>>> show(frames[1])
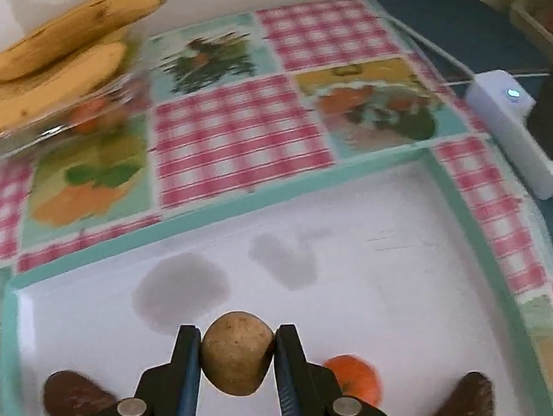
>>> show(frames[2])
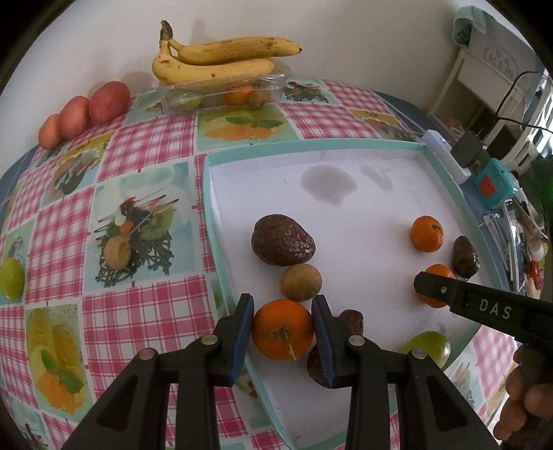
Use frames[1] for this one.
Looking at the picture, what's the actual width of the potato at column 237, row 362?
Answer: ~2.1 cm
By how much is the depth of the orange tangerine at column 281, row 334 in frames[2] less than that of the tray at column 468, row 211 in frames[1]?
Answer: 8.0 cm
